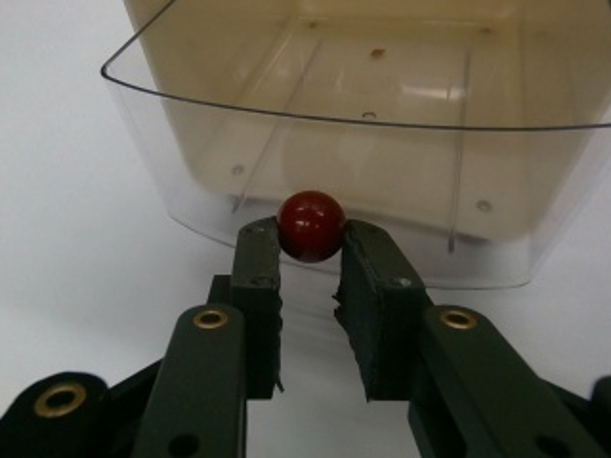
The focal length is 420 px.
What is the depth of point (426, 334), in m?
0.070
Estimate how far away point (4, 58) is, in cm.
32.0
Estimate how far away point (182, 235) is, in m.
0.184
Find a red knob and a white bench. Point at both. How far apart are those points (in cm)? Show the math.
Red knob: pixel (312, 226), depth: about 10.0 cm
White bench: pixel (6, 220), depth: about 20.5 cm
Difference across the image: about 14.2 cm
Depth difference = 20.5 - 10.0 = 10.5 cm
Straight-line distance = sqrt(difference across the image^2 + depth difference^2) = sqrt(14.2^2 + 10.5^2) = 17.7 cm
